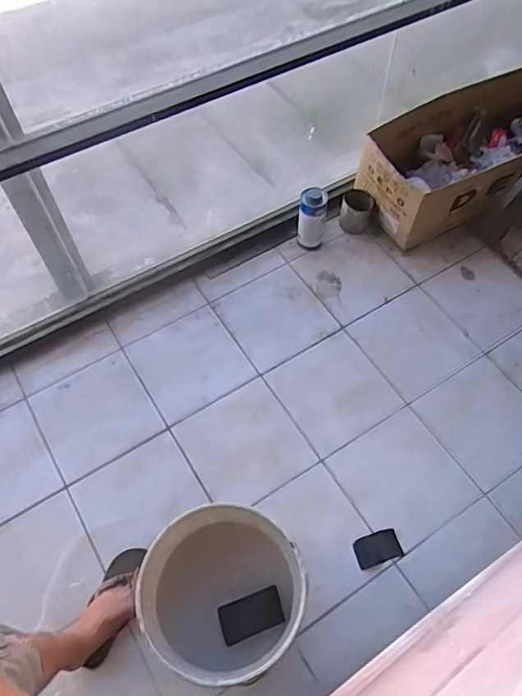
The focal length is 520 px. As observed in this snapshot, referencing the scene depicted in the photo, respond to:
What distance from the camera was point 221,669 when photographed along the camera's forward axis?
979 millimetres

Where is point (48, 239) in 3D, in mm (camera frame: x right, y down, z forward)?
(-585, -300, 1427)

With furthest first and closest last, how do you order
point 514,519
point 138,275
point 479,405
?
point 138,275 > point 479,405 > point 514,519

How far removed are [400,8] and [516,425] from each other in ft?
3.866

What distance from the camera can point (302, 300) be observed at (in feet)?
5.472

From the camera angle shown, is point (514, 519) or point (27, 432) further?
point (27, 432)

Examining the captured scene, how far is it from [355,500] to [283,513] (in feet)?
0.631

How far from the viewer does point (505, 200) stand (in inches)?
67.21

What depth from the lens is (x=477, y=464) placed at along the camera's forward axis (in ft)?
4.607

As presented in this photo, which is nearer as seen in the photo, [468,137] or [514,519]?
[514,519]

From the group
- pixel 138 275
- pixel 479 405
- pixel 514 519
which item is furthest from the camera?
pixel 138 275

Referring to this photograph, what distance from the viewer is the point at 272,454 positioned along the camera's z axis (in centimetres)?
141.2

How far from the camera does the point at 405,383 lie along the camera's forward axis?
4.996 feet

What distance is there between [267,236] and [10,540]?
1.186 meters

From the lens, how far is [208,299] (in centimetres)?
169.2

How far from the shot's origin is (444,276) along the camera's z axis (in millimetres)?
1708

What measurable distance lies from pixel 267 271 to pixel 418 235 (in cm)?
50.5

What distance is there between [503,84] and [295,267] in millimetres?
990

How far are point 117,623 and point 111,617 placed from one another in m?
0.020

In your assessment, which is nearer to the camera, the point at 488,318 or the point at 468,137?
the point at 488,318

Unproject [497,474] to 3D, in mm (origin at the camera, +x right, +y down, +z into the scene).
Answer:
(635, 340, 1388)

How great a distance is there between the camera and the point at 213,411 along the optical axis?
4.876 feet

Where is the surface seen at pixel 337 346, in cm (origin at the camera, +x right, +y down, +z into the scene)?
(23.5, -0.4, 158.2)
